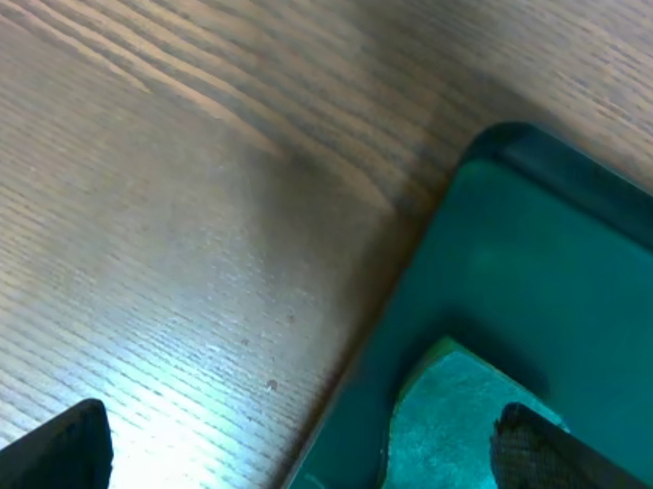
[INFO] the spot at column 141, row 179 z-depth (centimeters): 24
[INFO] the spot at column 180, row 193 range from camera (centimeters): 25
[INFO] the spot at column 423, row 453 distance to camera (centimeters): 22
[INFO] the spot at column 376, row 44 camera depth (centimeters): 26
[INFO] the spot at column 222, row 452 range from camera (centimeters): 24
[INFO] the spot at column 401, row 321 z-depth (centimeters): 25
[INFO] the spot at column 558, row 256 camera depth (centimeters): 26
